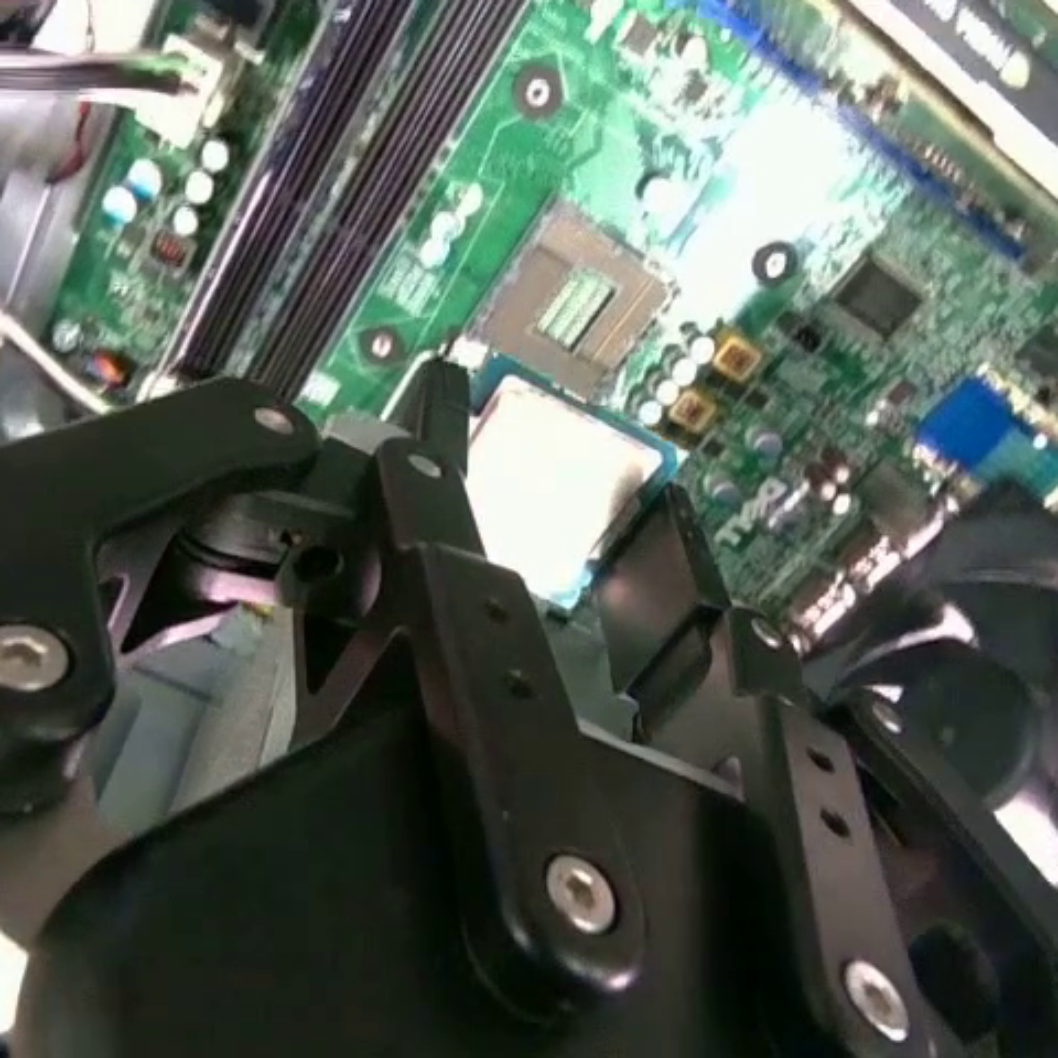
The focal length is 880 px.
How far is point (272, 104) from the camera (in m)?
0.208
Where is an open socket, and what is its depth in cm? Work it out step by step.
Position in the image: (574, 289)
Edges: (515, 264), (631, 347)
Size in pixels = √((631 - 515)² + (347 - 264)²) = 143 px
Physical size ≈ 3.9 cm
Distance from the camera = focal length · physical size / size in pixels = 880 · 3.9 / 143 = 24.0 cm
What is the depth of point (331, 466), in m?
0.113
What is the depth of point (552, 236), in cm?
22.1
